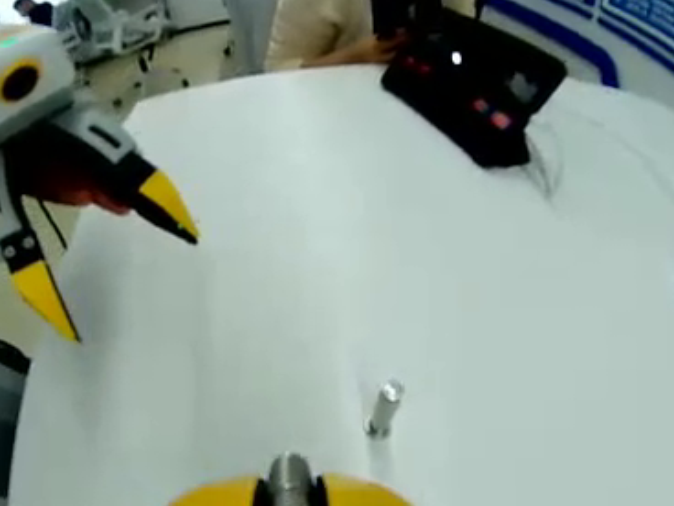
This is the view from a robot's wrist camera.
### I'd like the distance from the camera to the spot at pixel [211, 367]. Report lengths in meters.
Looks like 0.227 m.

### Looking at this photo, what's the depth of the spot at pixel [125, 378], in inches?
Roughly 8.6 in from the viewpoint.

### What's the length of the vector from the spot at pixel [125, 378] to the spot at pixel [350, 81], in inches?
~18.6 in

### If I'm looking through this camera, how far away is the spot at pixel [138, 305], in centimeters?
The camera is 26.0 cm from the spot at pixel [138, 305].

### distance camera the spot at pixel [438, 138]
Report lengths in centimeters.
It's about 40.9 cm away.

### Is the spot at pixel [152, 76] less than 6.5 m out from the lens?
yes

